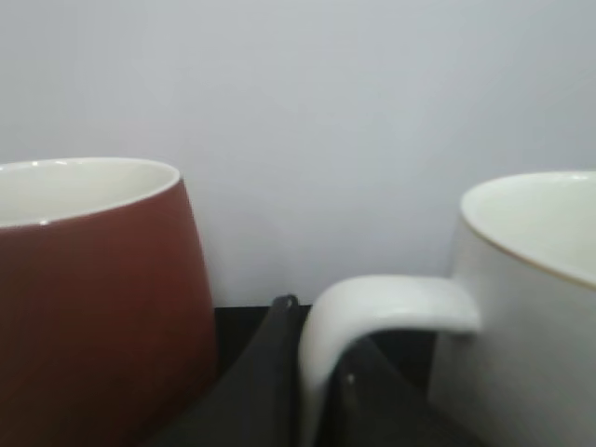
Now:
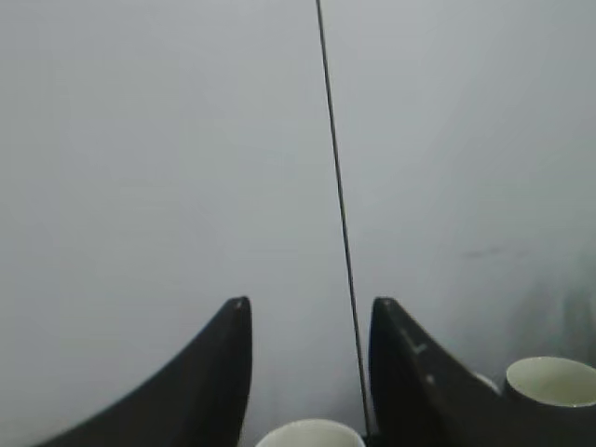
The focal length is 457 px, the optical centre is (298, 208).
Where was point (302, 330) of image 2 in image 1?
[510, 51]
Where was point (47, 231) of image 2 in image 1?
out of view
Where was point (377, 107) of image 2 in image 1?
out of view
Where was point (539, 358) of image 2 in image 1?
out of view
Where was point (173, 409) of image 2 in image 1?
on the gripper
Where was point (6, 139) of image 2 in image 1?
out of view
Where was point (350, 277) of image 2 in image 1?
out of view
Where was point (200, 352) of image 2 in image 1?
on the gripper
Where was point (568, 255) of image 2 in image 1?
out of view
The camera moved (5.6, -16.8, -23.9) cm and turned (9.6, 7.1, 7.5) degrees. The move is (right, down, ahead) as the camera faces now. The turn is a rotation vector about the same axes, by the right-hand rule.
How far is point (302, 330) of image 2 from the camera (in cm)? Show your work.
Match in image 1: (510, 51)
Lens distortion: small
With the camera's turn undone = (510, 51) rotated by (-9.6, -7.1, -7.5) degrees = (422, 117)
Shift in y = 117 - 330 = -213 px
Pixels from centre = 117 - 208 = -91 px
Depth = (focal length × move down - pixels from centre × move ahead) / shift = (457 × (-16.8) - (-91) × (-23.9)) / (-213) = (-7677.6 - 2174.9) / (-213) = -9852.5 / (-213) = 46.3 cm
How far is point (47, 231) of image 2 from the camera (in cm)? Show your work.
Match in image 1: out of view, so can't triangulate
Estimated depth ≈ 41.3 cm
